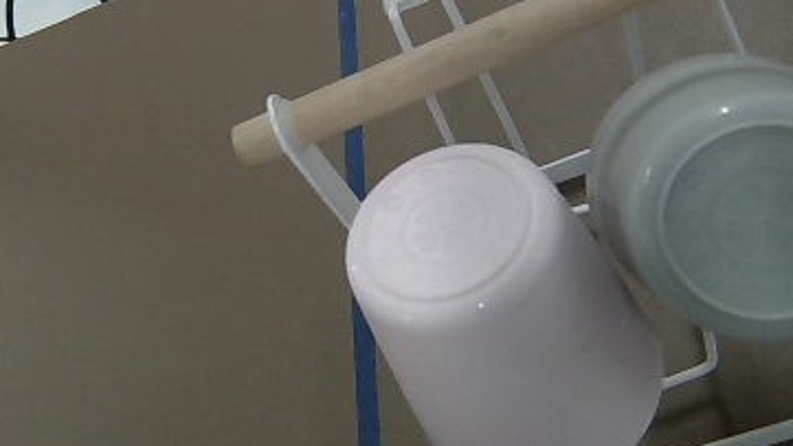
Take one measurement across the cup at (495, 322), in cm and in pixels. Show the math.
True size ~ 6.2 cm
Endpoints: (399, 379), (605, 258)
Size in pixels = sqrt((605 - 399)**2 + (379 - 258)**2) = 239 px
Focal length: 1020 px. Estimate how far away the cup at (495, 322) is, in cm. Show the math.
Distance = focal length * true size / size in pixels = 1020 * 6.2 / 239 = 26.5 cm
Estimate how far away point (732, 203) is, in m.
0.226
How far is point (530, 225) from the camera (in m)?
0.243
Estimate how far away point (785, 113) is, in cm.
22.3
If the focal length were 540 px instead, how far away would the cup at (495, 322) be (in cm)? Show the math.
Distance = focal length * true size / size in pixels = 540 * 6.2 / 239 = 14.0 cm
